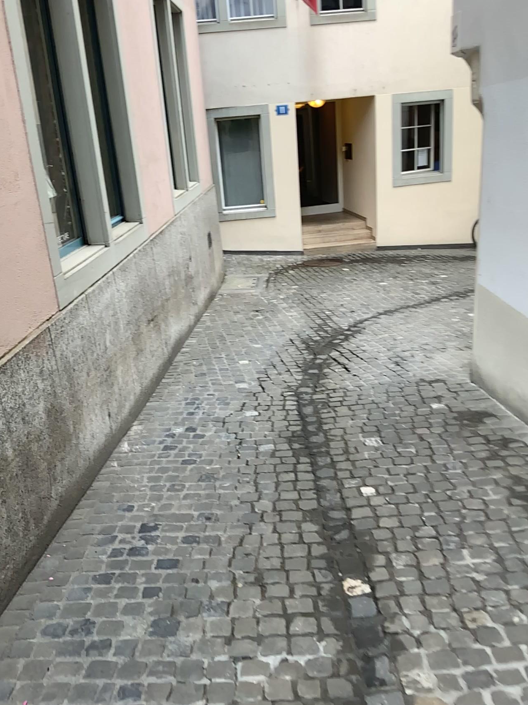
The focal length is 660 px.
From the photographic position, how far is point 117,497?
347cm

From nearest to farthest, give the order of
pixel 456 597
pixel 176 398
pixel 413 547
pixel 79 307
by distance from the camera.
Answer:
pixel 456 597 → pixel 413 547 → pixel 79 307 → pixel 176 398

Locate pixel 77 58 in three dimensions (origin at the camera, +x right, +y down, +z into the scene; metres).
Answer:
(-1.15, -1.80, 4.02)

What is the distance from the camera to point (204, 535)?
306cm

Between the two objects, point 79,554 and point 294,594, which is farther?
point 79,554

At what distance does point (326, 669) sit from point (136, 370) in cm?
298

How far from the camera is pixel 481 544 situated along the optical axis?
281 centimetres

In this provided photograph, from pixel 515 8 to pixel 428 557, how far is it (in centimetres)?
289

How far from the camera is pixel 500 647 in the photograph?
2.20 meters

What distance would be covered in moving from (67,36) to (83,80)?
0.26m

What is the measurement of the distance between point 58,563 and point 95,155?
262 cm

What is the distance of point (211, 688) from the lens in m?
2.11

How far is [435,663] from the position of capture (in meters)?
2.16

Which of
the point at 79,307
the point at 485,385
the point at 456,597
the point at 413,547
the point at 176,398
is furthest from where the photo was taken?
the point at 176,398

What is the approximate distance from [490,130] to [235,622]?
313 cm

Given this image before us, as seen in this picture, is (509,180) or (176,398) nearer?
(509,180)

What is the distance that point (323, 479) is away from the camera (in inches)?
140

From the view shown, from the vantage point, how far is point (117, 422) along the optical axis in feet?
13.9

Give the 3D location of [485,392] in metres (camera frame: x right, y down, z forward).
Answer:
(1.53, 0.27, 4.63)

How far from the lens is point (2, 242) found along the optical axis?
2818 millimetres

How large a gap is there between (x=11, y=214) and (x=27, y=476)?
3.76 ft

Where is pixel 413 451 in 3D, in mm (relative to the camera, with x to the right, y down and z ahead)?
(853, 563, 3808)
